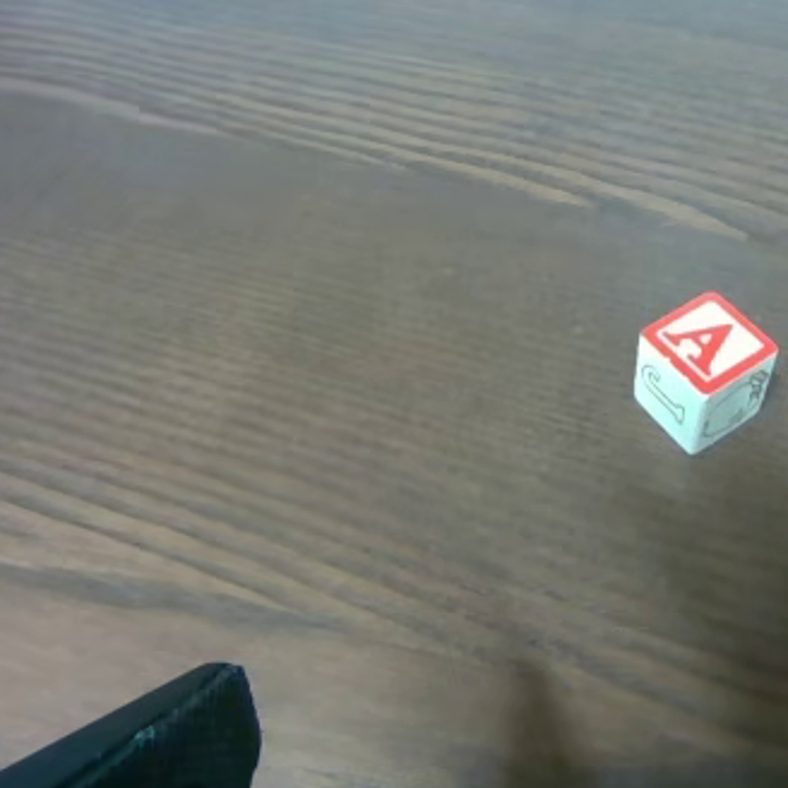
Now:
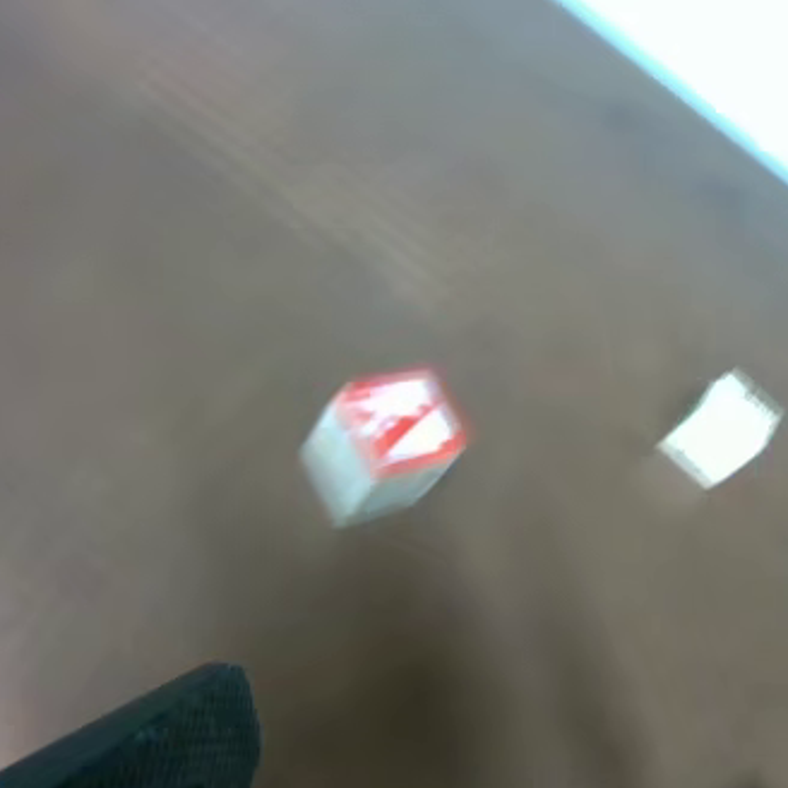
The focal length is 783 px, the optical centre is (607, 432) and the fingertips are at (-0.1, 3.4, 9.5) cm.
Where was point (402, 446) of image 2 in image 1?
[721, 356]
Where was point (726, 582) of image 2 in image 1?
out of view
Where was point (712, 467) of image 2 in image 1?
out of view
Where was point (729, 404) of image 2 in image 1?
out of view
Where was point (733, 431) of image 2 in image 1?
out of view
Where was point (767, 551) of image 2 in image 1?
out of view
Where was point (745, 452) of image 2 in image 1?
out of view
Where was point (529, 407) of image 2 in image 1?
out of view
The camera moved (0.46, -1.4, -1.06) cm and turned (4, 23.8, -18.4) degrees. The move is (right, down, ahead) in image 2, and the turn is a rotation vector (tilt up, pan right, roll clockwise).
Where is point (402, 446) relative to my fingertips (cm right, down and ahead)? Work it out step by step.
Match in image 1: (721, 356)
Lens distortion: small
Corrected for the turn = (721, 356) rotated by (-4, -23.8, 18.4) degrees = (405, 397)
Shift in y = 397 - 446 = -49 px
Pixels from centre = 397 - 432 = -35 px
Depth = (focal length · move down - pixels from centre · move ahead) / shift = (783 · (-1.4) - (-35) · (-1.06)) / (-49) = (-1096.2 - 37.1) / (-49) = -1133.3 / (-49) = 23.1 cm
Right of the camera = (x - centre x) · depth / focal length = (402 - 607) · 23.1 / 783 = -6.0 cm
Down from the camera = (y - centre y) · depth / focal length = (446 - 432) · 23.1 / 783 = 0.4 cm
From the fingertips = (right, down, depth) - fingertips = (-6.0, 0.4, 23.1) - (-0.1, 3.4, 9.5) = (-5.9, -3.0, 13.6) cm
Would closing now pinch that exact spot? no
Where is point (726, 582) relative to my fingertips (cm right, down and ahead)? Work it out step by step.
Match in image 1: out of view, so can't triangulate
Depth ≈ 31.8 cm
Right of the camera = (x - centre x) · depth / focal length = (726 - 607) · 31.8 / 783 = 4.8 cm
Down from the camera = (y - centre y) · depth / focal length = (582 - 432) · 31.8 / 783 = 6.1 cm
From the fingertips = (right, down, depth) - fingertips = (4.8, 6.1, 31.8) - (-0.1, 3.4, 9.5) = (4.9, 2.7, 22.3) cm
Would closing now pinch that exact spot? no
